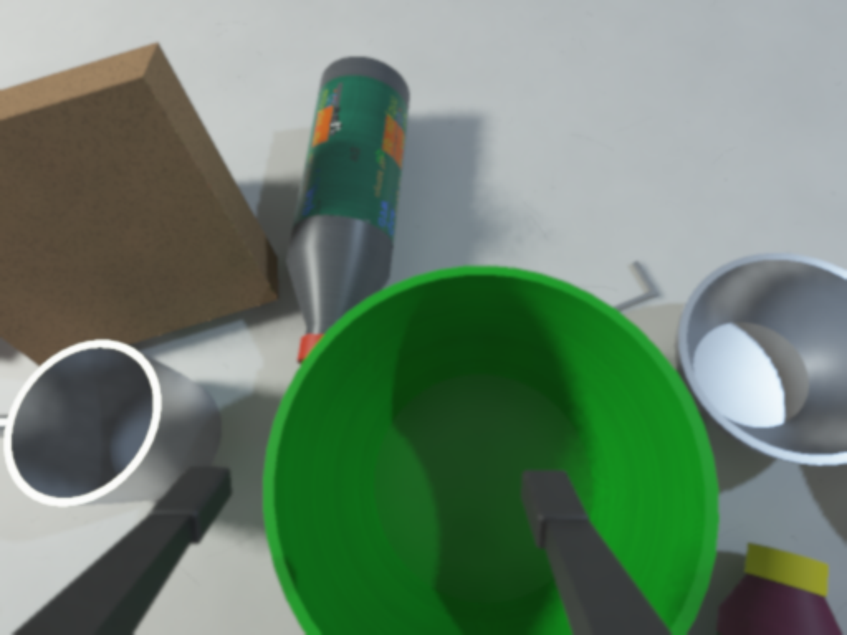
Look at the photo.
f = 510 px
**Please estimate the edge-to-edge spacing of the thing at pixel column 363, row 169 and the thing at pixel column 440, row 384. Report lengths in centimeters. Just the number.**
1.8

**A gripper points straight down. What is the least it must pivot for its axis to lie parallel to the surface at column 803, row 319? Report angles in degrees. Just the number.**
31

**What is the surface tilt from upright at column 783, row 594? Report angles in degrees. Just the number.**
52

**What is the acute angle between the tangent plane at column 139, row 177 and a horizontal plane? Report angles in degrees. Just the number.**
68

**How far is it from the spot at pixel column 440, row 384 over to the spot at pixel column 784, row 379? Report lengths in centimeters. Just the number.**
18.5

